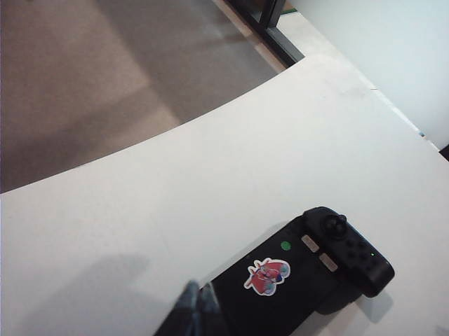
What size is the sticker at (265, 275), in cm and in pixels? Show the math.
Real size ≈ 3.6 cm
Opposite edges: (248, 271), (284, 281)
Apparent size = √((284 - 248)² + (281 - 271)²) = 37 px
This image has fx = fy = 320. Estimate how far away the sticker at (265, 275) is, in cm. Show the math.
Depth = focal length × real size / apparent size = 320 × 3.6 / 37 = 31.1 cm
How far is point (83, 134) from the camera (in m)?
1.057
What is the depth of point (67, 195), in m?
0.325
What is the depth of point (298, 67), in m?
0.534
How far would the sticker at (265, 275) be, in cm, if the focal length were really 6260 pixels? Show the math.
Depth = focal length × real size / apparent size = 6260 × 3.6 / 37 = 609.1 cm
